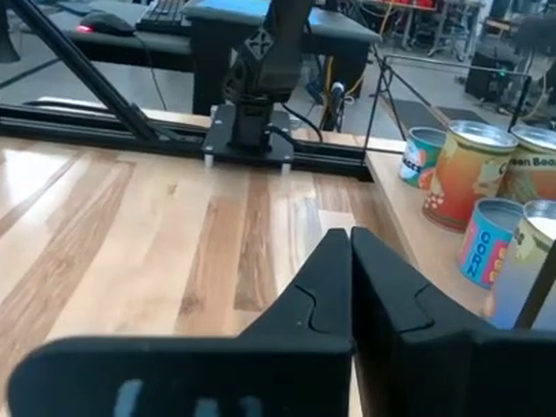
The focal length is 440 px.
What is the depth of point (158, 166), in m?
0.59
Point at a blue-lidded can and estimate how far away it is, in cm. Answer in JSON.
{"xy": [495, 218], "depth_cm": 37.6}
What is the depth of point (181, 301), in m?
0.37
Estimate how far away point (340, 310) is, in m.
0.07
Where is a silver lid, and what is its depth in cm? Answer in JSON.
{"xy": [480, 132], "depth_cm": 44.2}
